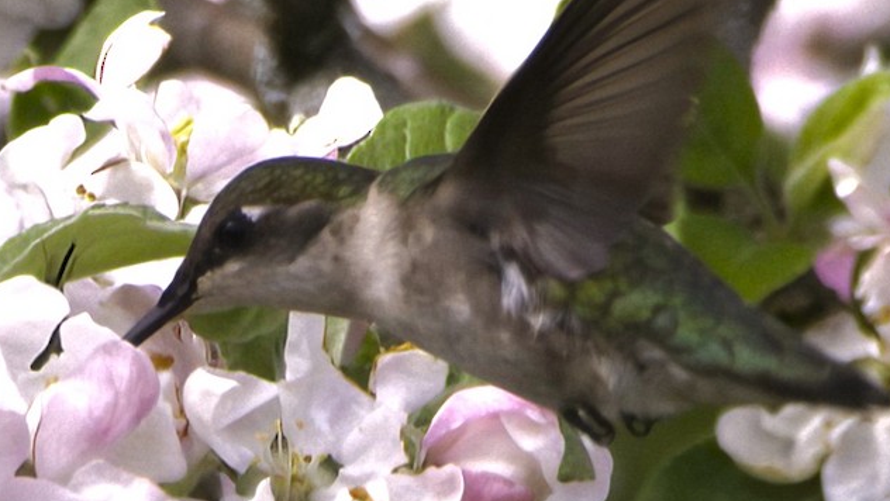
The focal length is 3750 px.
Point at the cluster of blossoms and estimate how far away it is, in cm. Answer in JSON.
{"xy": [131, 497], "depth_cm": 34.7}
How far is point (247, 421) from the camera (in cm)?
36.7
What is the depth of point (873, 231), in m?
0.437
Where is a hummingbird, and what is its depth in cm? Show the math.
Position in the image: (538, 216)
Endpoints: (127, 338), (661, 176)
Size in pixels = √((661 − 127)² + (338 − 176)²) = 558 px
Physical size ≈ 6.0 cm
Distance = focal length × physical size / size in pixels = 3750 × 6.0 / 558 = 40.3 cm
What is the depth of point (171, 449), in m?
0.362
